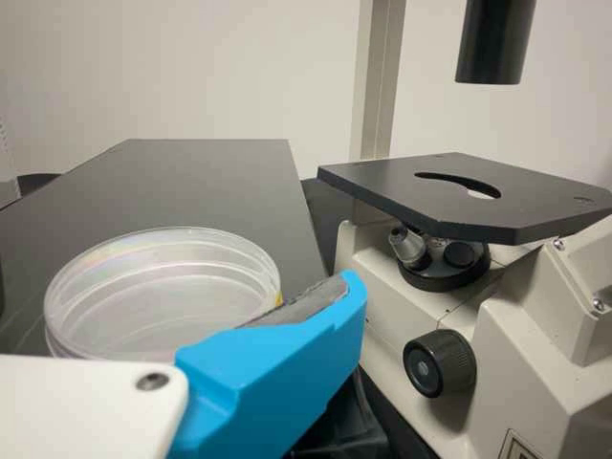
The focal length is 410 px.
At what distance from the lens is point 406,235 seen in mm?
330

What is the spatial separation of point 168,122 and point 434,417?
3.064ft

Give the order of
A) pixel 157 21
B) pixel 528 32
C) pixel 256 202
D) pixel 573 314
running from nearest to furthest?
1. pixel 573 314
2. pixel 528 32
3. pixel 256 202
4. pixel 157 21

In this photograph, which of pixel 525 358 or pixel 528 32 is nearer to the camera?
pixel 525 358

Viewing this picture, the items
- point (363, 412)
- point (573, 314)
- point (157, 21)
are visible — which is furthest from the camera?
point (157, 21)

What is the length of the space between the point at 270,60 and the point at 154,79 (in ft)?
0.92

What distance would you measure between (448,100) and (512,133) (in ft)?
0.63

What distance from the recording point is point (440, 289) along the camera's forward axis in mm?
342

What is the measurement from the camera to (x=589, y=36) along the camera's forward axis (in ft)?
1.76

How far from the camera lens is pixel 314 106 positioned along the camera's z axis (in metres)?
1.03

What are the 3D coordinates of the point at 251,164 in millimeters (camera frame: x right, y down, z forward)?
(-65, -76, 497)

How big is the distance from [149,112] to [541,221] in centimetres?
97.3

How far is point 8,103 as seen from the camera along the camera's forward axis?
101.8 cm

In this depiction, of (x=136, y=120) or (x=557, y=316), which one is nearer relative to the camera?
(x=557, y=316)

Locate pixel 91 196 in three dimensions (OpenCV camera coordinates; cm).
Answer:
(-19.4, -2.9, 37.8)

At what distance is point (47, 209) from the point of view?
0.34 m

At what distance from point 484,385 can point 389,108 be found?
0.929 feet

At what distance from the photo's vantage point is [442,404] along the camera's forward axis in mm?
318

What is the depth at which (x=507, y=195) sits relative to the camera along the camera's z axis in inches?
12.44

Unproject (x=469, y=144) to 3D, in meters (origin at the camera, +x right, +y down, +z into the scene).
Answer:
(0.385, -0.198, 0.989)

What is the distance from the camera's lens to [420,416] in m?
0.33

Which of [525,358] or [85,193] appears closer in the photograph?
[525,358]

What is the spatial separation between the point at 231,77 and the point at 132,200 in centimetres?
71.6
